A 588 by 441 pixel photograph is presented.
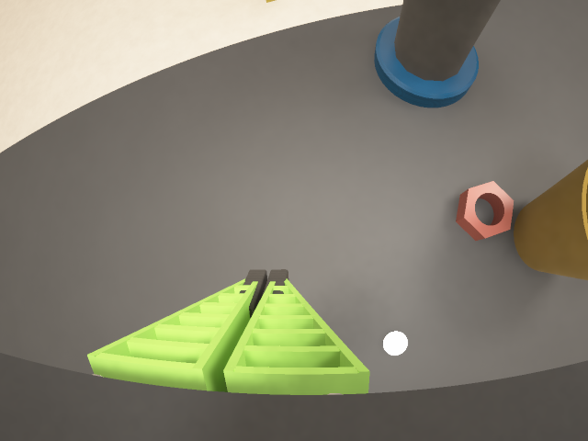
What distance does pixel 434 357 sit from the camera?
246mm

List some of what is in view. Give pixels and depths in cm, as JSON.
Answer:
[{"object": "coin", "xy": [395, 343], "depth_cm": 25.0}, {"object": "nut", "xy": [497, 205], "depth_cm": 24.7}]

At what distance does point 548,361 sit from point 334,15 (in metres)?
1.429

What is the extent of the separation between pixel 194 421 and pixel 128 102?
1.123 feet

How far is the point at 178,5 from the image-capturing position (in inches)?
55.40

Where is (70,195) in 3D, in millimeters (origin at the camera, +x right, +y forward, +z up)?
(-217, 305, 24)

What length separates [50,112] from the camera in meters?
1.413

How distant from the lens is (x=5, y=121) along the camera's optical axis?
146.1 cm

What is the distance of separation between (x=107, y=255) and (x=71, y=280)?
50mm

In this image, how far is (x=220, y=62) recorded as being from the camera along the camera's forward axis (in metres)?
0.305

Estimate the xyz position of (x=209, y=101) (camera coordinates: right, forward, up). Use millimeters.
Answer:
(-75, 300, 103)

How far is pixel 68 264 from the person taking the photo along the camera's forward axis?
0.967 ft

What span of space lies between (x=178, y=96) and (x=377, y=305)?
24.6 centimetres

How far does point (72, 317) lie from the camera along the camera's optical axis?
11.29 inches

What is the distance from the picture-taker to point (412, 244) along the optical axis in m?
0.261
